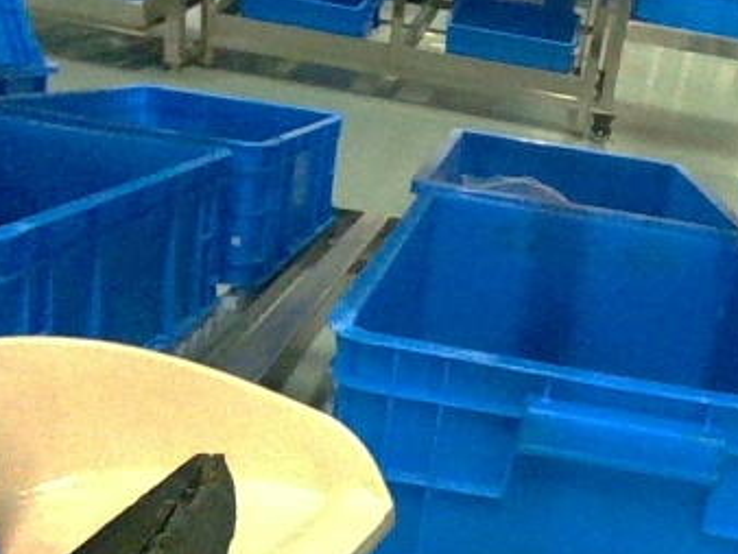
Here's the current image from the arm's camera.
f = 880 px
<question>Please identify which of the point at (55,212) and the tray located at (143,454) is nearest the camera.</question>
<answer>The tray located at (143,454).</answer>
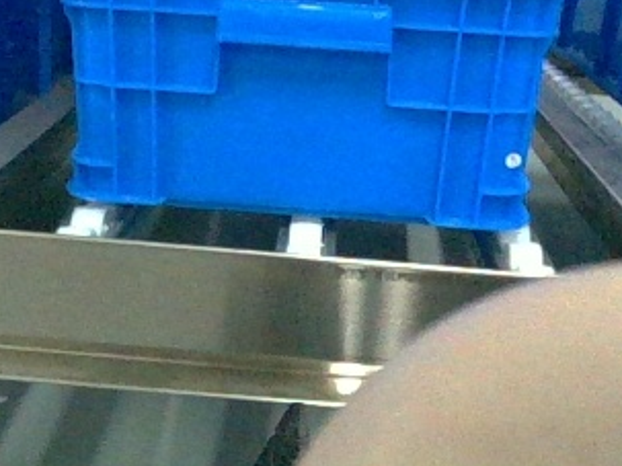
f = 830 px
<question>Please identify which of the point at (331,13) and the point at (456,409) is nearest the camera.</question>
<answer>The point at (456,409).</answer>
